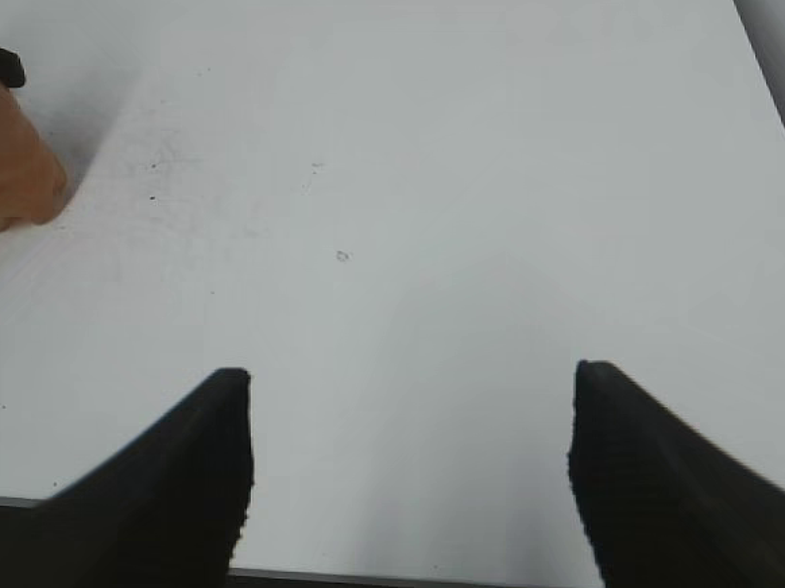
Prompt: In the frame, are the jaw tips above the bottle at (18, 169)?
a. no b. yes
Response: a.

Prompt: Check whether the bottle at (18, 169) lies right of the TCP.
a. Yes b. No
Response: b.

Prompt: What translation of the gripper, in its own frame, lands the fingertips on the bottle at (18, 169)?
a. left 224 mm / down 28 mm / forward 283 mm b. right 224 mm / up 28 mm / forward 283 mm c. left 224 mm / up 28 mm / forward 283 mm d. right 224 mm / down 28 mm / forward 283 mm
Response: a.

